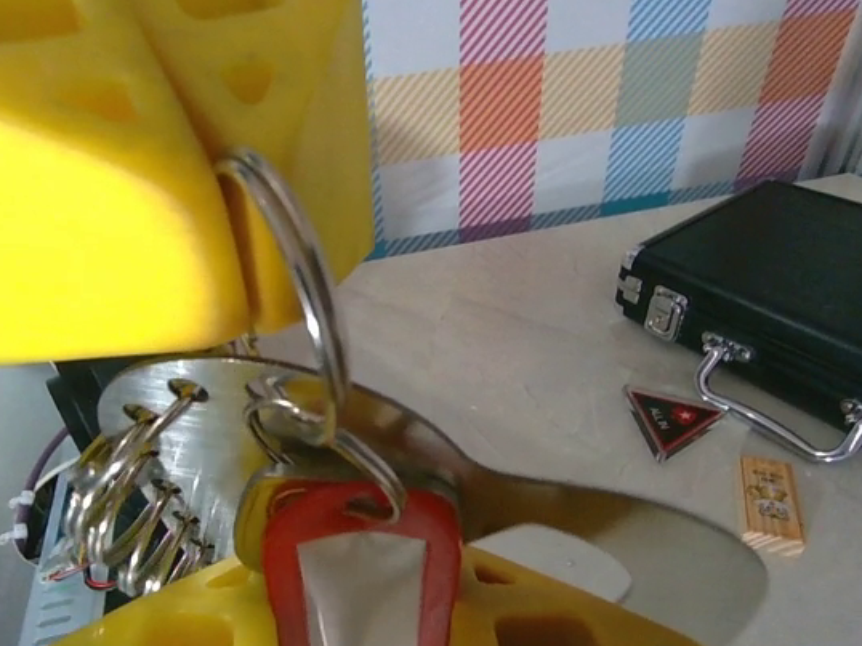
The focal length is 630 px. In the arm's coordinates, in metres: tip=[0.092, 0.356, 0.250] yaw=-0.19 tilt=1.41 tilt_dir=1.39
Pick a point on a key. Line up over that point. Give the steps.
Key: pixel (346, 595)
Where the gripper would land: (364, 586)
Offset right in the picture ≈ -0.002 m
Offset up in the picture ≈ -0.010 m
Picture right, in the arm's axes = (cos(yaw), sin(yaw)) = (cos(-0.19), sin(-0.19)) = (0.982, -0.189)
Picture up, in the arm's axes = (-sin(yaw), cos(yaw)) = (0.189, 0.982)
Move = offset right × picture right + offset up × picture up = -0.002 × (0.982, -0.189) + (-0.010) × (0.189, 0.982) = (-0.004, -0.009) m
Goal = tip + move = (0.092, 0.356) + (-0.004, -0.009) = (0.088, 0.347) m
Distance to move = √((-0.004)² + (-0.009)²) = 0.010 m
Lined up already (within 0.02 m)? 0.010 < 0.02, so yes
